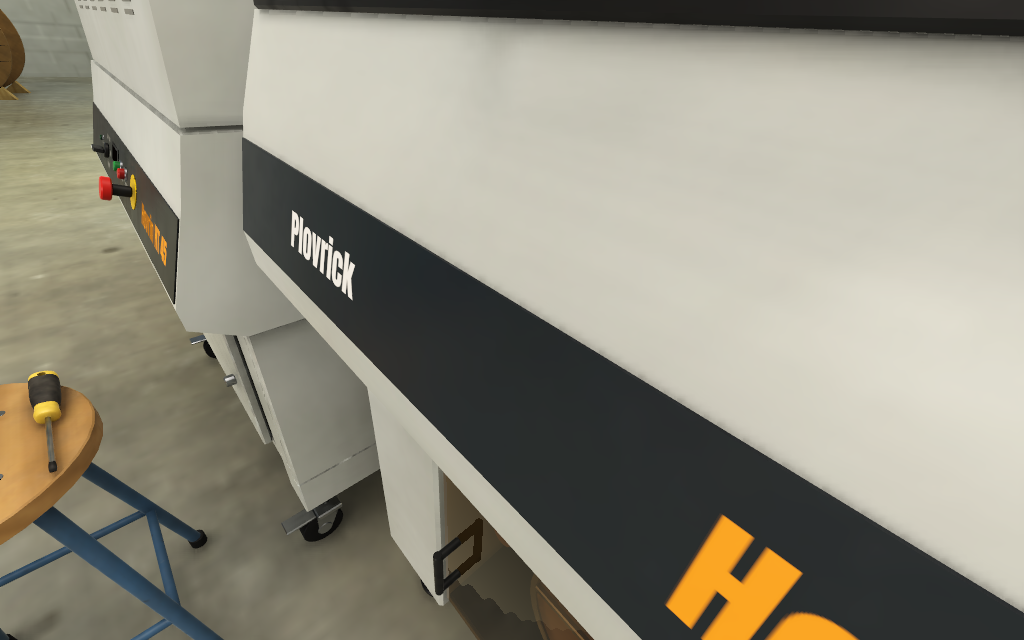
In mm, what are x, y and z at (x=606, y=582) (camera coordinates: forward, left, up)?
(194, -44, -122)

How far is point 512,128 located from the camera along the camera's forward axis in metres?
0.209

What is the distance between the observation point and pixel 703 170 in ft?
0.493

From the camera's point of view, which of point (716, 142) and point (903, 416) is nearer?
point (903, 416)

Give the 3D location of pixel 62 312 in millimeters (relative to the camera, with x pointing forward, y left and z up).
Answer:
(1795, 1938, 32)

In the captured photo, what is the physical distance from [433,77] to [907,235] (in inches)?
9.36

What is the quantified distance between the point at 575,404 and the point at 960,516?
0.402ft

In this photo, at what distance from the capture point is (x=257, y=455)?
1275 millimetres

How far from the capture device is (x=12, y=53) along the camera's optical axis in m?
5.778

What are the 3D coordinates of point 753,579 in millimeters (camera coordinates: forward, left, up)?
(148, -86, -92)

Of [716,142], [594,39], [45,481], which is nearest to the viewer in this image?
[716,142]

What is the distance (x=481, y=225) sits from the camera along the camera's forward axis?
8.85 inches

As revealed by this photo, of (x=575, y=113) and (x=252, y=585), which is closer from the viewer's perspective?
(x=575, y=113)

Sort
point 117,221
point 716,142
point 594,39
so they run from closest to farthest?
point 716,142
point 594,39
point 117,221

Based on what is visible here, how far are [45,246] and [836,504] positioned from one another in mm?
3433

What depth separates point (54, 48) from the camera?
7403 millimetres

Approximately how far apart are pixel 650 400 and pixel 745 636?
0.295ft

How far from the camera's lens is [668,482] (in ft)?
0.544

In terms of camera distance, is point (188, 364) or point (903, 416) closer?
point (903, 416)

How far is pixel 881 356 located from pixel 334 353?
82.3 centimetres

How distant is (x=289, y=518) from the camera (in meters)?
1.010

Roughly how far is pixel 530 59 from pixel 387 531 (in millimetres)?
1191

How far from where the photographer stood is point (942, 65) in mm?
111
